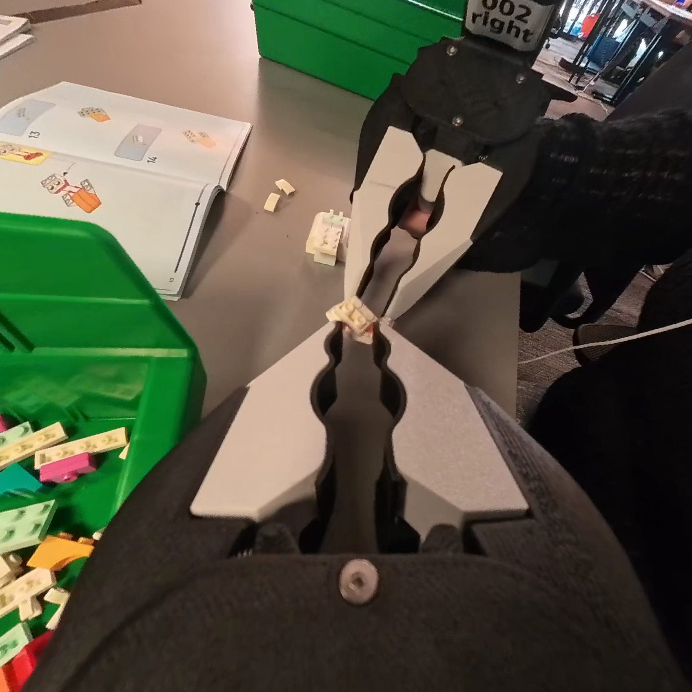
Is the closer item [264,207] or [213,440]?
[213,440]

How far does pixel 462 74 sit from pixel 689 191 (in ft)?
0.775

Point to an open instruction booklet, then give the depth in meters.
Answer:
[119, 169], 0.248 meters

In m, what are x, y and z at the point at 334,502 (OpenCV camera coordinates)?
(-0.005, 0.076, 0.157)

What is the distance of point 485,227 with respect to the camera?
0.554 ft

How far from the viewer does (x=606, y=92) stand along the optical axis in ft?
12.629

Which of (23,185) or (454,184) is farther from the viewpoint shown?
(23,185)

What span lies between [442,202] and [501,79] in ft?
0.239

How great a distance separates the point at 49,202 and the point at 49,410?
149mm

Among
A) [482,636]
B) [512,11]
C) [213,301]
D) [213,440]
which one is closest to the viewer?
[482,636]

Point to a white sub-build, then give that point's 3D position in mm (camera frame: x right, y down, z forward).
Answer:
[329, 237], at (-11, -74, 232)

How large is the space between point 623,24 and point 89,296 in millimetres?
5932

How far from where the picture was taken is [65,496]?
142 millimetres

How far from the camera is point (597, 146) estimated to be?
252 millimetres

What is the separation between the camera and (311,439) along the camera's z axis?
79mm

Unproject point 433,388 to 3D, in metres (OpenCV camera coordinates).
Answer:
(0.026, 0.013, 0.094)

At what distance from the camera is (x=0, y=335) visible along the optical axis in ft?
0.385

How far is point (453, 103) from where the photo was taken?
0.177 meters

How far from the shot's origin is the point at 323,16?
1.346 feet
